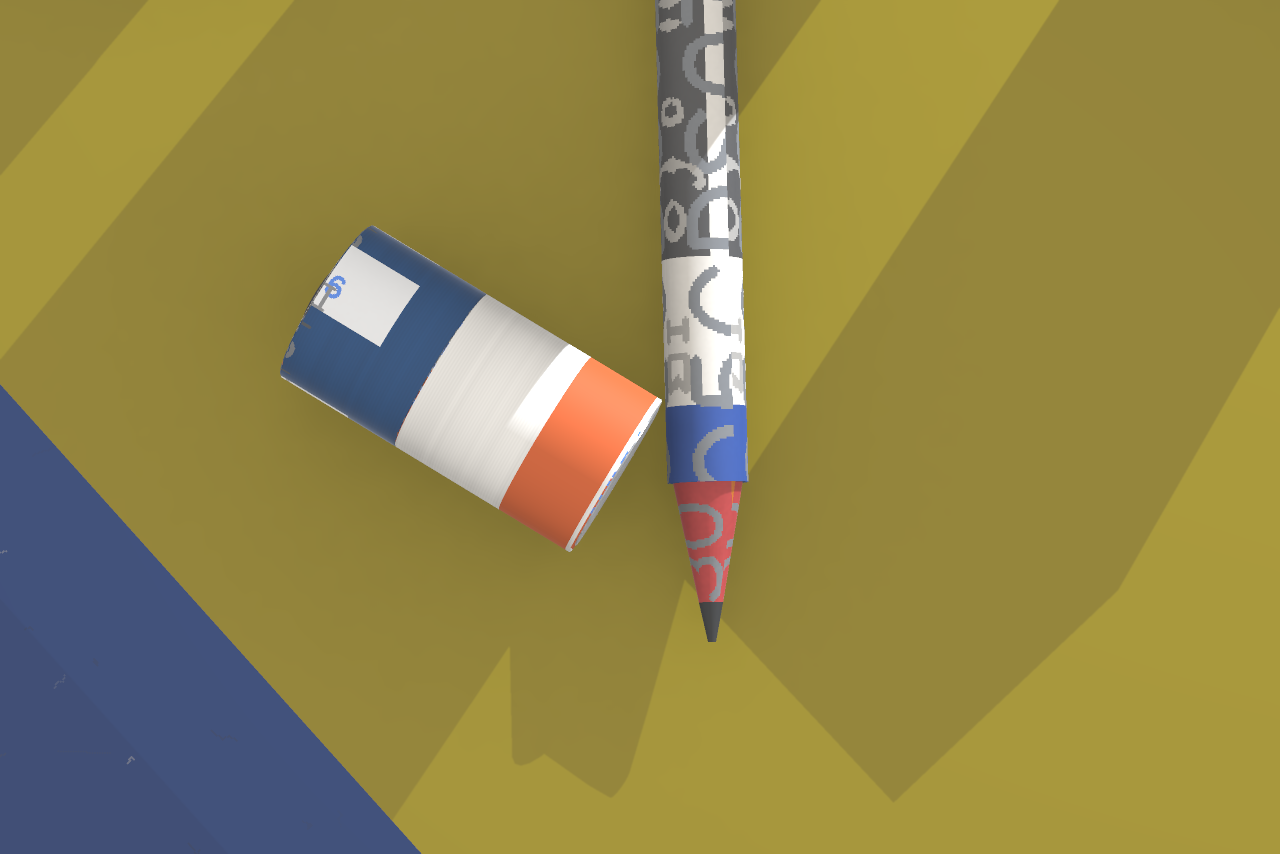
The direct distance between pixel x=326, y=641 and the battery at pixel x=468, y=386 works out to 2.0 in.
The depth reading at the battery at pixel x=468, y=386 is 17.1 in.
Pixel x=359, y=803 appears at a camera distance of 40.0 in.
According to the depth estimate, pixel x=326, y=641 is 18.0 in from the camera.
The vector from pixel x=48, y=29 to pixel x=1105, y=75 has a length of 6.3 in.
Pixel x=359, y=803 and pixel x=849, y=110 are 23.4 in apart.
